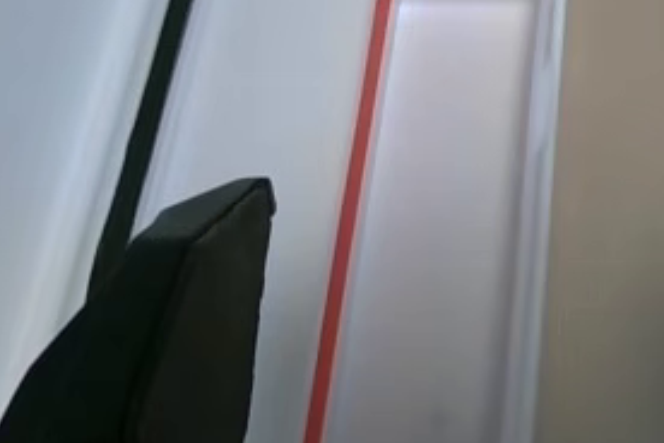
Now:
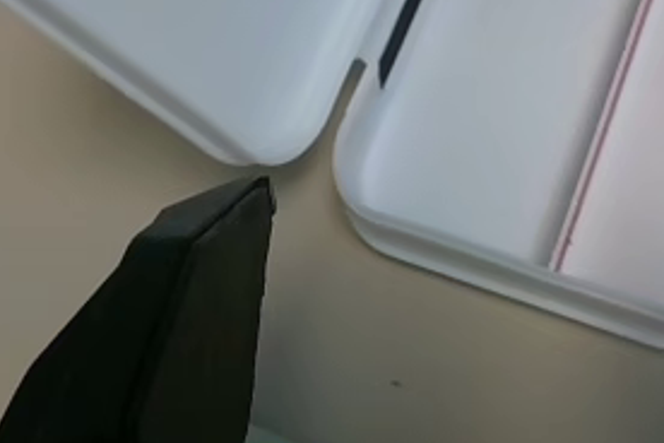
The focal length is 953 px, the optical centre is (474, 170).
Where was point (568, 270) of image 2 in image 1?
out of view
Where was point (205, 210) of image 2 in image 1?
on the gripper
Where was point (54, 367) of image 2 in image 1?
on the gripper
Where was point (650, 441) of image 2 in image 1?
out of view
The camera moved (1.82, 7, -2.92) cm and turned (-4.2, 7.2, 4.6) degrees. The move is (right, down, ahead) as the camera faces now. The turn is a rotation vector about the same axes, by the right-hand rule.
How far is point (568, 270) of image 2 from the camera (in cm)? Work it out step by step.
In image 1: out of view, so can't triangulate
Estimated depth ≈ 17.5 cm
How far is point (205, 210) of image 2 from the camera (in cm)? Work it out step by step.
In image 1: it moves with the camera, so can't triangulate
Estimated depth ≈ 10.8 cm
